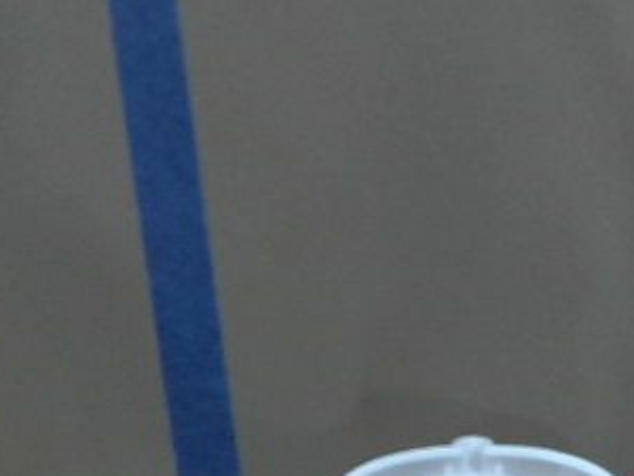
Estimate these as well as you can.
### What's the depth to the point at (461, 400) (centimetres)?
15.2 centimetres

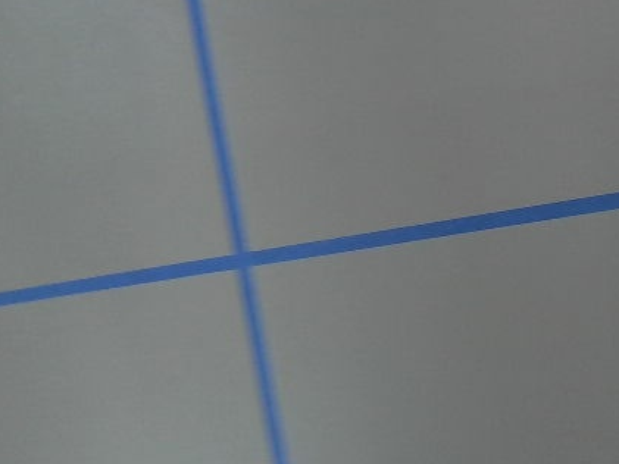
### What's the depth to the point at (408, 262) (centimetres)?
43.6 centimetres

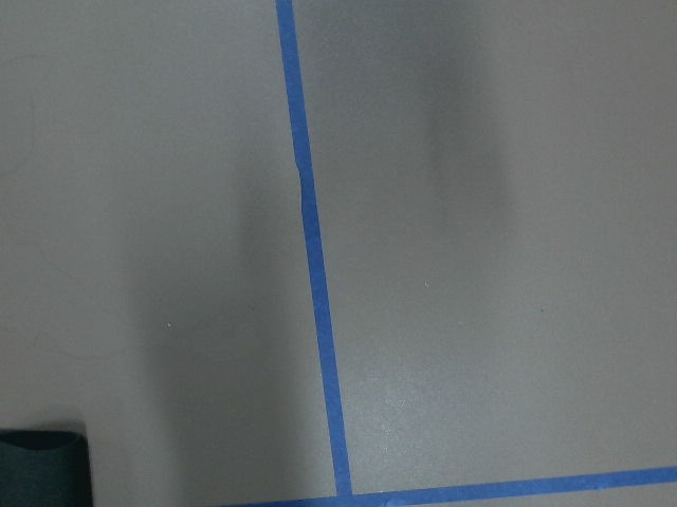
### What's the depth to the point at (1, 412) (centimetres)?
32.4 centimetres

